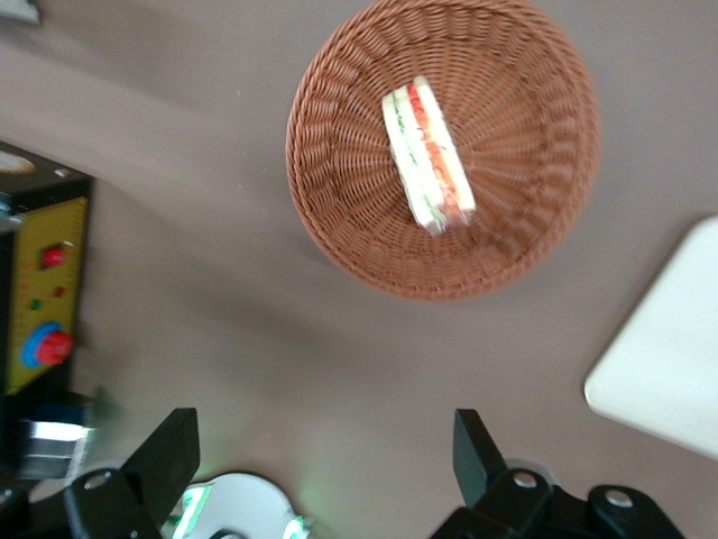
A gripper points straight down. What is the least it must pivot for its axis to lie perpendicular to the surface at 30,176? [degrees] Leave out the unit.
90
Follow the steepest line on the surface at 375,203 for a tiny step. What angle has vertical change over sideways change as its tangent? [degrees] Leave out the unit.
4
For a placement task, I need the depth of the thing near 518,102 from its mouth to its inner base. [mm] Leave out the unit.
43
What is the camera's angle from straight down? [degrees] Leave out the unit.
21
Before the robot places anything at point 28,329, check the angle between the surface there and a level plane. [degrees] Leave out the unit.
87
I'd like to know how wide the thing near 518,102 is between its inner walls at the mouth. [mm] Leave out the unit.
280
